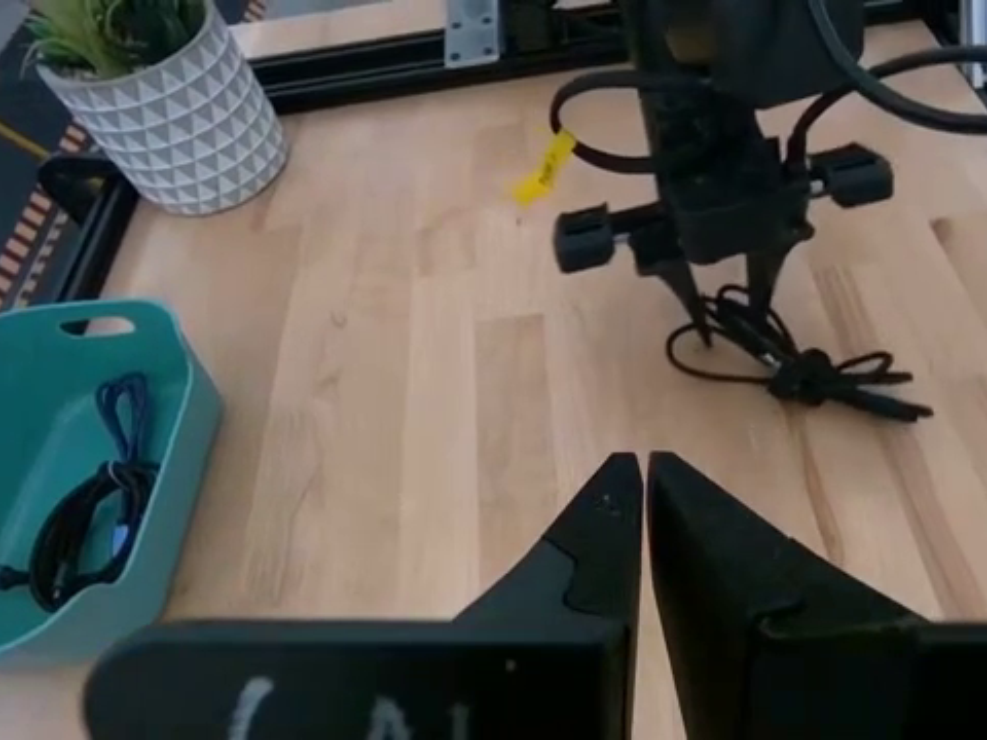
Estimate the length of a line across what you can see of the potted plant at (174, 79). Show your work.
Actual span ≈ 12.3 cm
Opposite edges: (88, 129), (236, 45)
Span in pixels = √((236 - 88)² + (129 - 45)²) = 170 px
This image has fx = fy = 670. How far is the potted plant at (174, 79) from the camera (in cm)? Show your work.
Distance from the camera = focal length × actual span / span in pixels = 670 × 12.3 / 170 = 48.5 cm
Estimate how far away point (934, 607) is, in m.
0.328
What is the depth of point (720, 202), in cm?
30.1
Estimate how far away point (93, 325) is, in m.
0.425
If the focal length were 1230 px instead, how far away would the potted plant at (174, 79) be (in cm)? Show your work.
Distance from the camera = focal length × actual span / span in pixels = 1230 × 12.3 / 170 = 89.0 cm
